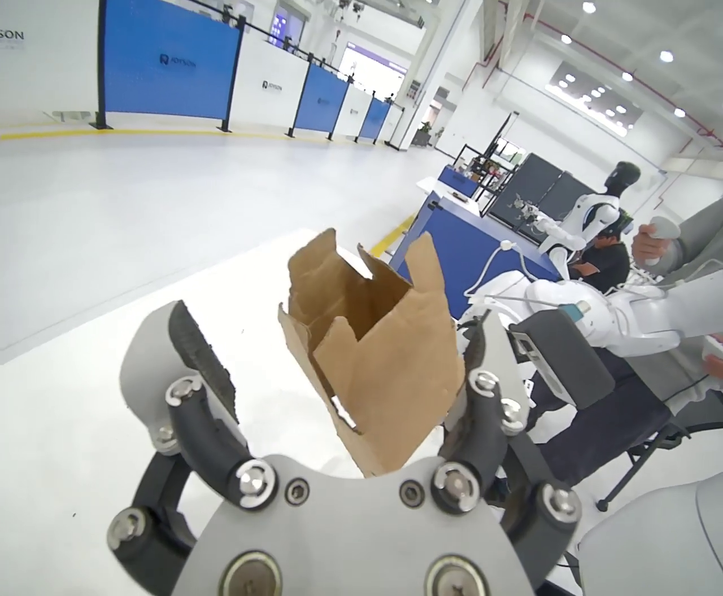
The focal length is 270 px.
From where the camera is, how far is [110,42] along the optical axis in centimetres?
174.7

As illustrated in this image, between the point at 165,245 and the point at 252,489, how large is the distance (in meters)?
1.735

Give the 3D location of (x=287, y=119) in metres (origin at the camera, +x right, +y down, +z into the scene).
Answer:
(-0.921, -2.673, 3.818)

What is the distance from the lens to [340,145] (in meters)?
5.093

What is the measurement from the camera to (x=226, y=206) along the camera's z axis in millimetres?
1963

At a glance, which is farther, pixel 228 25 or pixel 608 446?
pixel 228 25

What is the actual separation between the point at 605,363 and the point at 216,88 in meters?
3.810

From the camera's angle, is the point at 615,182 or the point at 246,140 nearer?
the point at 615,182

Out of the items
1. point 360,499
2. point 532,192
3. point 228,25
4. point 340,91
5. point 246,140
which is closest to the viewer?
point 360,499

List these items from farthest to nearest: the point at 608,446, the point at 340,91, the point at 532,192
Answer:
the point at 532,192 > the point at 340,91 > the point at 608,446

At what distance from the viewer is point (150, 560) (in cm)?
5.9

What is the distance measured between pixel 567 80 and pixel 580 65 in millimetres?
332

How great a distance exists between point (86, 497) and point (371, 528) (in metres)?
0.328

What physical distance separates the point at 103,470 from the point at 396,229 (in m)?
3.033

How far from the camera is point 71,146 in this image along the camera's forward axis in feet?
5.615

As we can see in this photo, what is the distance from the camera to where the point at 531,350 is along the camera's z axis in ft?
0.668

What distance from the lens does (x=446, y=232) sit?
1163 millimetres

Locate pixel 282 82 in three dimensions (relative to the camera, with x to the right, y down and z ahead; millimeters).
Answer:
(-893, -2859, 3350)

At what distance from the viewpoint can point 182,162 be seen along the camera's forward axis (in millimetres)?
2166

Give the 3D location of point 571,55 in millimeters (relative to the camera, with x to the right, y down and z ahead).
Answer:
(4448, -5023, 4867)

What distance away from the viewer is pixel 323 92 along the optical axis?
13.333 feet

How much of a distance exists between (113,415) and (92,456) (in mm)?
44

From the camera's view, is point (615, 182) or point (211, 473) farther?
point (615, 182)
